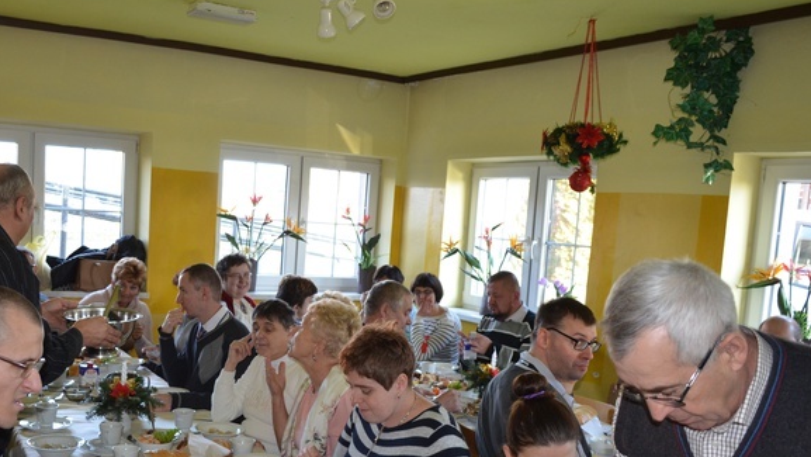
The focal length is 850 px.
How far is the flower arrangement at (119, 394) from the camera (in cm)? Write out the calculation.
Opposite edges: (91, 400), (159, 400)
True size ≈ 27.6 cm
Size in pixels = 159 - 91 = 68 px
Depth = focal length · true size / size in pixels = 850 · 27.6 / 68 = 345.0 cm
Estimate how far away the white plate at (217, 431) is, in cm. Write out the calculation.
Opposite edges: (193, 427), (240, 431)
True size ≈ 20.0 cm
Size in pixels = √((240 - 193)² + (431 - 427)²) = 47 px
Depth = focal length · true size / size in pixels = 850 · 20.0 / 47 = 361.7 cm
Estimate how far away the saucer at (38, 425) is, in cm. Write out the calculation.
Opposite edges: (18, 424), (71, 424)
True size ≈ 23.2 cm
Size in pixels = 71 - 18 = 53 px
Depth = focal length · true size / size in pixels = 850 · 23.2 / 53 = 372.1 cm
